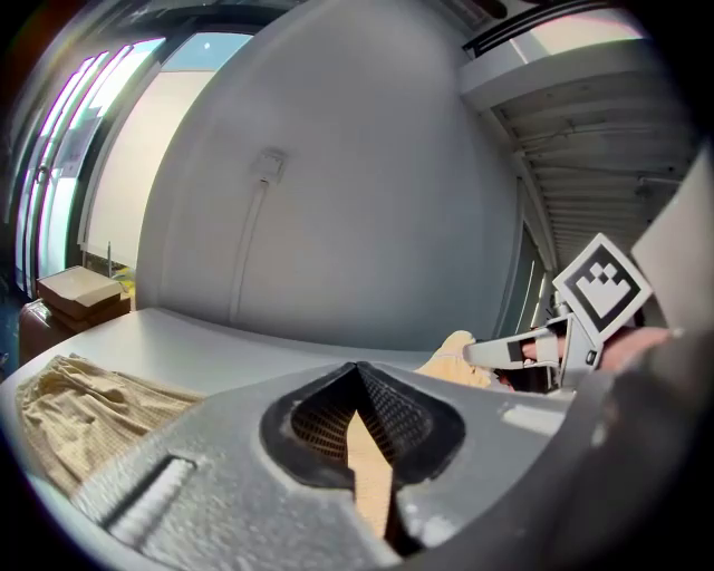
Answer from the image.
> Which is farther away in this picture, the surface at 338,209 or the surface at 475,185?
surface at 475,185
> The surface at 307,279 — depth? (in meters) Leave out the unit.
0.549
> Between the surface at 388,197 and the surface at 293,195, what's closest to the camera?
surface at 293,195
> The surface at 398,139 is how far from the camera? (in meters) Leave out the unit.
0.581
